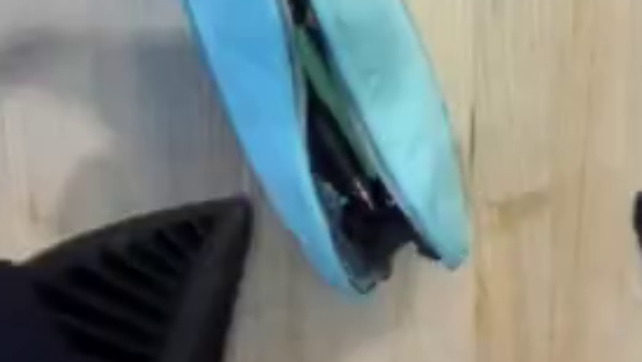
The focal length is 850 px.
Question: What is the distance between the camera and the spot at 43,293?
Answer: I'd estimate 14.7 centimetres.

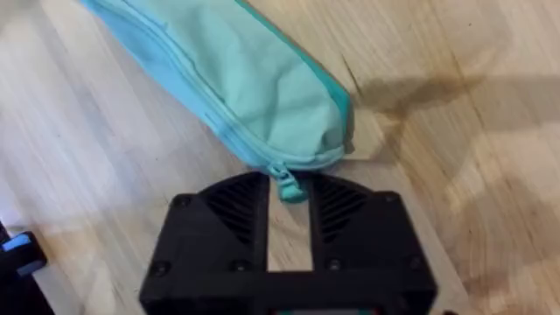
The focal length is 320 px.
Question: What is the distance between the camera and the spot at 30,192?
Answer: I'd estimate 37.1 centimetres.

